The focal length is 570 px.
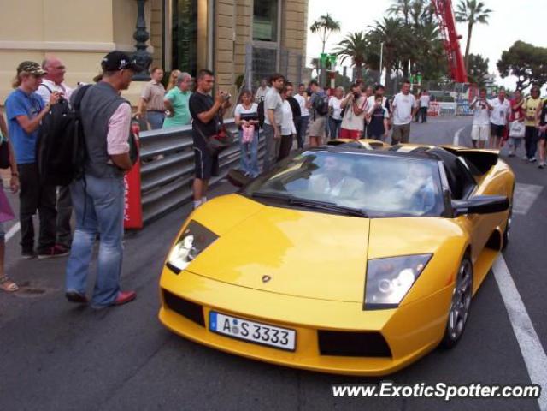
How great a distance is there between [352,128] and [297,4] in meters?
13.9

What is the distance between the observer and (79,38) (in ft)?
41.4

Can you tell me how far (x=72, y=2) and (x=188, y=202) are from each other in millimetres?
6981

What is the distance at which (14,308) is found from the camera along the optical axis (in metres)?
4.12

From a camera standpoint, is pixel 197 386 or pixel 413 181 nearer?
pixel 197 386

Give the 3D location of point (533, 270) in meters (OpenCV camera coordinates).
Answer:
(2.45, 0.61, 5.37)

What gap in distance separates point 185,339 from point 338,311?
1.10 meters

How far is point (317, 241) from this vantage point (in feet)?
11.4

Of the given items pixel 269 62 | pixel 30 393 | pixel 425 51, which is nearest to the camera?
pixel 30 393

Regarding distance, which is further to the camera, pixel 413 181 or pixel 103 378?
pixel 413 181

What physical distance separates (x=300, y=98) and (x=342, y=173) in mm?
10906

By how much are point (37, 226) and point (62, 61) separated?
735 cm

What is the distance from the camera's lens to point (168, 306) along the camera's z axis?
11.3 feet

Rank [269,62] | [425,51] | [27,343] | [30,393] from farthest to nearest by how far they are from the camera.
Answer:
[425,51] > [269,62] > [27,343] > [30,393]

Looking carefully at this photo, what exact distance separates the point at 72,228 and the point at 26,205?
3.80 ft

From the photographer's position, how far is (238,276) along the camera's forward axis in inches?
126

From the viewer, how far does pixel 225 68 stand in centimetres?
2091

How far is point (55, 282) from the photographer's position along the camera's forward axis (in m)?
4.70

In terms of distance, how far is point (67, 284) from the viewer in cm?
400

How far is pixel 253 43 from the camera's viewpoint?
22.9 metres

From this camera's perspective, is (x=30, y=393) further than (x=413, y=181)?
No

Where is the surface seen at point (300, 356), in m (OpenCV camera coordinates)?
(0.14, 0.79, 2.97)

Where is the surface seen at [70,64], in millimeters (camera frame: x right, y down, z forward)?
(-4501, -3118, 12641)
